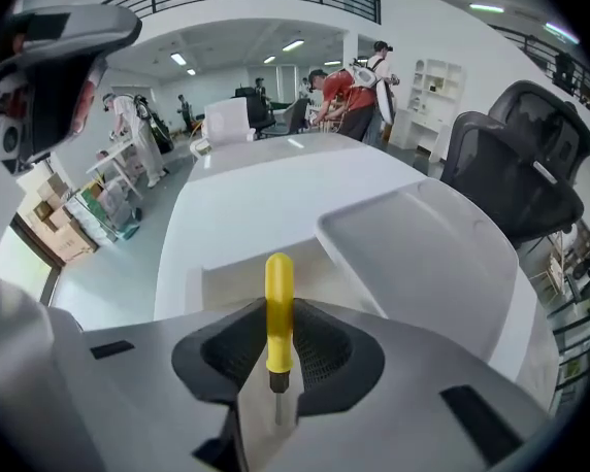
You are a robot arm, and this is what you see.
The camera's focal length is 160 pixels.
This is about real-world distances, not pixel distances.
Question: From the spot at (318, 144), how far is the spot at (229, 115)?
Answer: 123.8 centimetres.

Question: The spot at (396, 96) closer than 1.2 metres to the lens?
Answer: No.

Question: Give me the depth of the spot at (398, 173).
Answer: 40.2 centimetres.

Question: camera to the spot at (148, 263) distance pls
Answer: 104.9 centimetres.

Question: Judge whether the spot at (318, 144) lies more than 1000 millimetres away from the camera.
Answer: No.

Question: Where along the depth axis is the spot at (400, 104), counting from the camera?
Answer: 215.0 centimetres.

